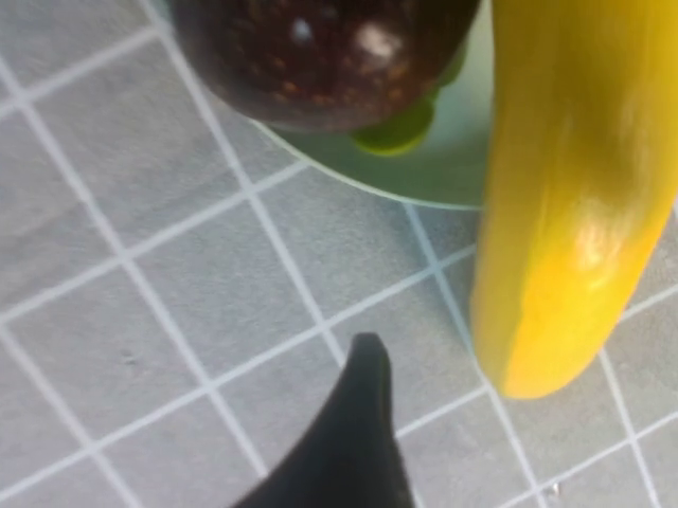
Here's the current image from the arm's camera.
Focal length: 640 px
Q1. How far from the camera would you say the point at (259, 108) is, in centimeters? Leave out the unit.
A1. 13.2

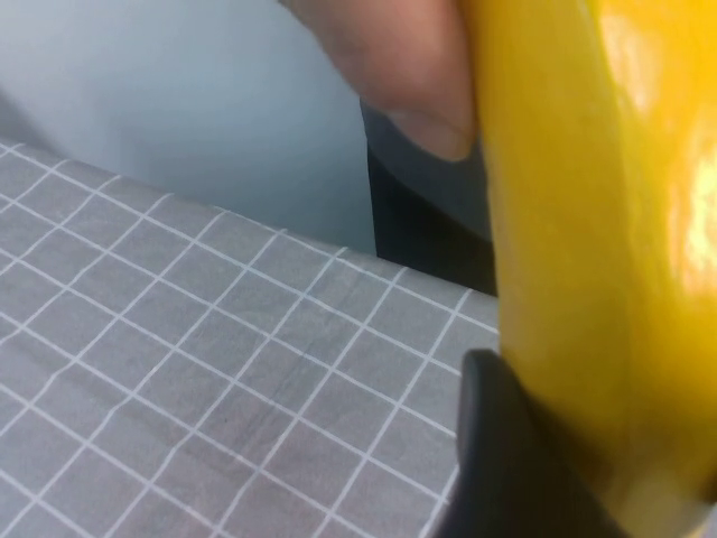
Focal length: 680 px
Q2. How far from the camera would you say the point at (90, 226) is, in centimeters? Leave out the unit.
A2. 56.5

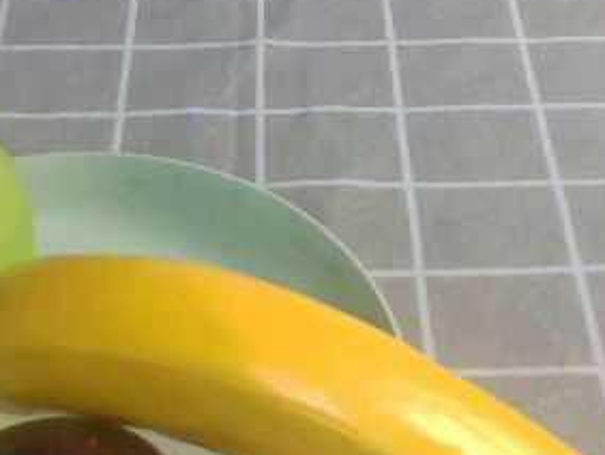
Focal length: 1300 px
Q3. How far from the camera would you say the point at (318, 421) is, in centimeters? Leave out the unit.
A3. 27.8

